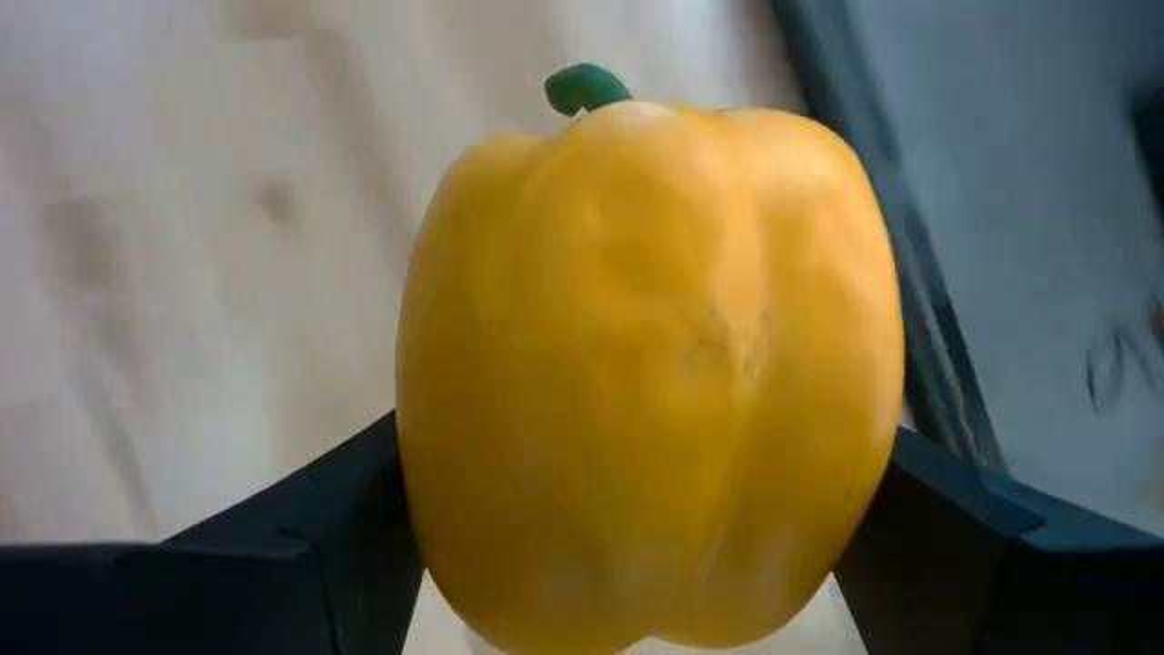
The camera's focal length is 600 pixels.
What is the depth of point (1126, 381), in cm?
175.7
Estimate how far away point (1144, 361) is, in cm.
179.4
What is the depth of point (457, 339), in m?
0.072
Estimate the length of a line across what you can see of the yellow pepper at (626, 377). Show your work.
True span ≈ 6.7 cm
Edges: (397, 377), (903, 377)
Apparent span = 903 − 397 = 506 px
